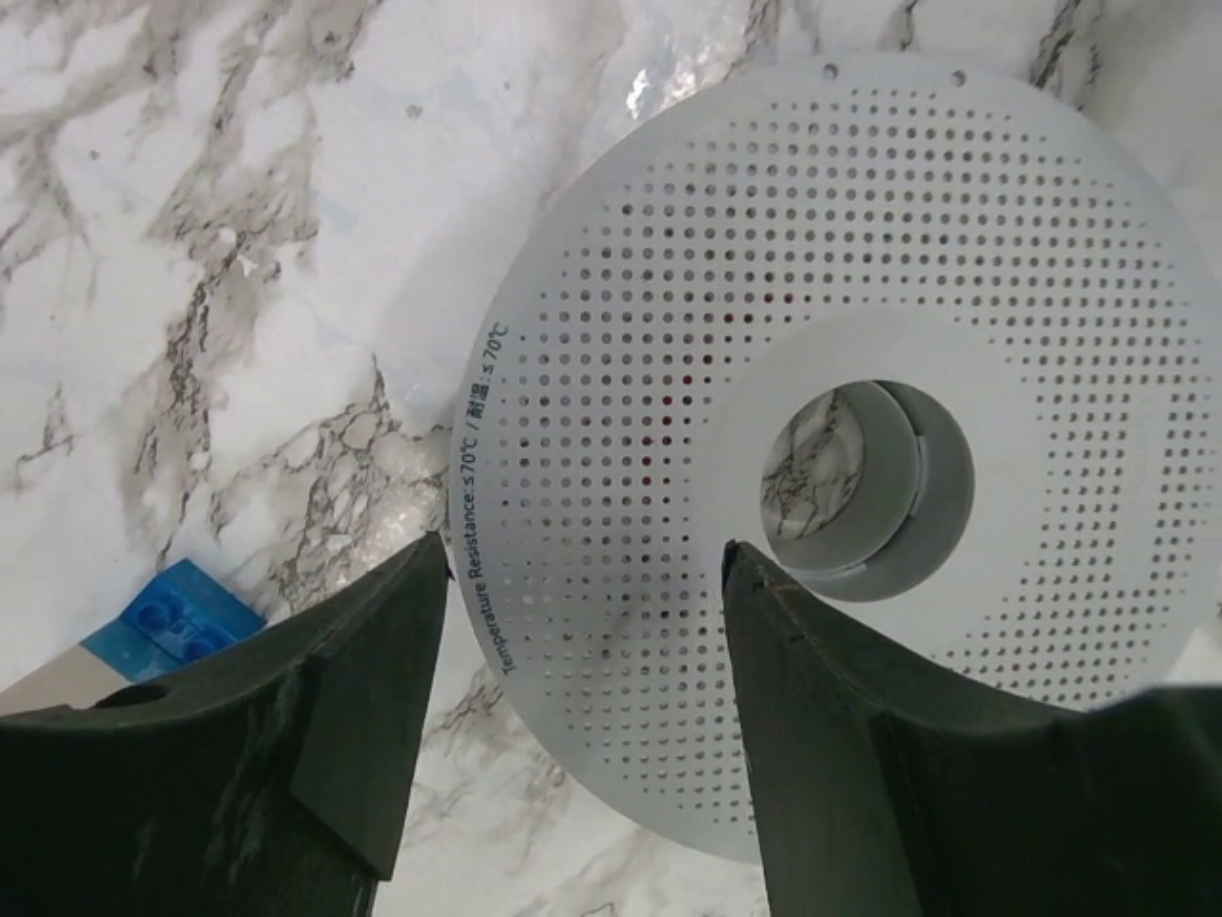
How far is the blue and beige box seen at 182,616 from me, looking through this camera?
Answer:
21.1 centimeters
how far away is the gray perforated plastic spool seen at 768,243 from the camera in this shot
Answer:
16.7 centimeters
